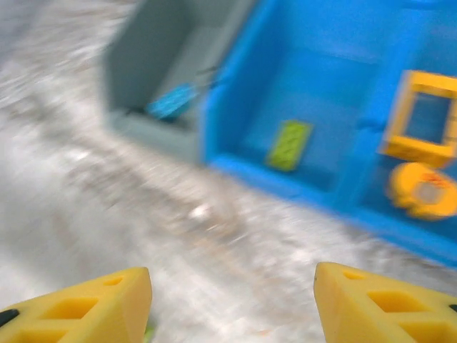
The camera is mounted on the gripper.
Of the flat green brick near (290,144) and the blue bin near (335,79), the object with the smaller distance to the gripper's fingertips is the flat green brick.
From the camera's view, the grey bin near (154,134) is located, with respect to the hand, on the left.
The grey bin near (154,134) is the target; the vertical direction the blue bin near (335,79) needs to travel in the image is down.
